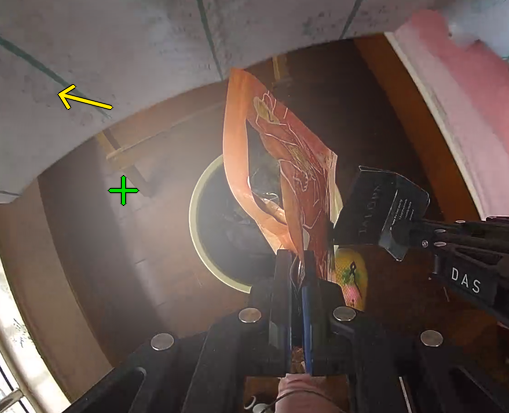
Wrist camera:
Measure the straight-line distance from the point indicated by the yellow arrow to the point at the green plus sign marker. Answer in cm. 64.9
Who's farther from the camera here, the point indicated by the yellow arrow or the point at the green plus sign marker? point at the green plus sign marker
